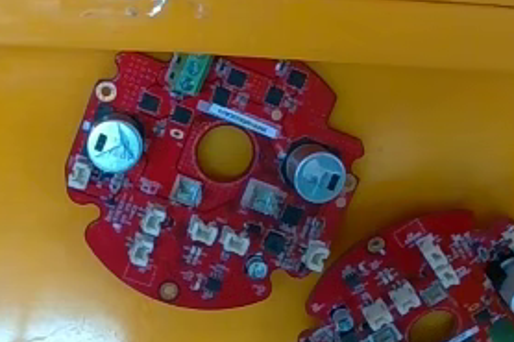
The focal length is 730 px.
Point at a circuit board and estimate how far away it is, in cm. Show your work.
Location: (135, 150)
Edges: (66, 173), (352, 192)
Size in pixels = √((352 - 66)² + (192 - 173)²) = 287 px
Actual size ≈ 9.3 cm
Distance from the camera = focal length × actual size / size in pixels = 730 × 9.3 / 287 = 23.7 cm
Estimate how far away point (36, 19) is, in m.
0.16
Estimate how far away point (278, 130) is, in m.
0.23
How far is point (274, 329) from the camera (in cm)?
26.7
